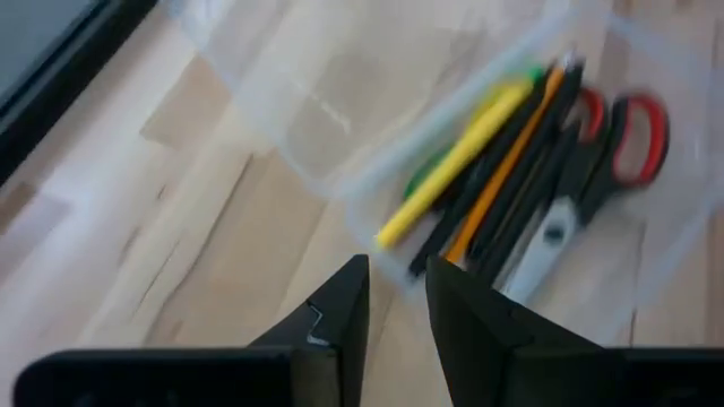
From where the picture was taken, pixel <568, 237> is about 201 millimetres away.
The range from the camera to pixel <284, 152> is 231 millimetres.
From the lens, pixel <372, 233> is about 212 millimetres away.
For the yellow pen at <454, 170> versus pixel <216, 114>, the deeper object is pixel <216, 114>.
A string stretched from the yellow pen at <454, 170> to the orange pencil at <497, 180> would measure 25 millimetres.
From the lens, pixel <619, 329> is about 192 millimetres away.
